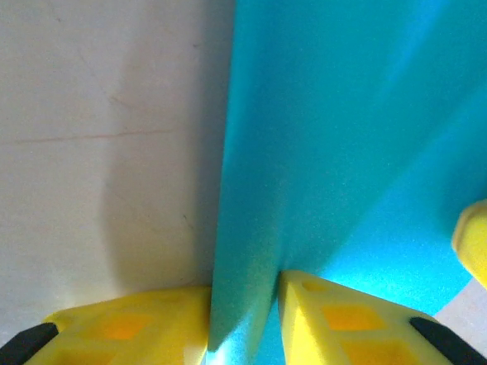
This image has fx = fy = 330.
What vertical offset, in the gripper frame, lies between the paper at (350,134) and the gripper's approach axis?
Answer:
Up by 5 cm.
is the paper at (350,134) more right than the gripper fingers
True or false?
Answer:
True.
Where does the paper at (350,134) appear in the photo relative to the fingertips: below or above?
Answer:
Above.
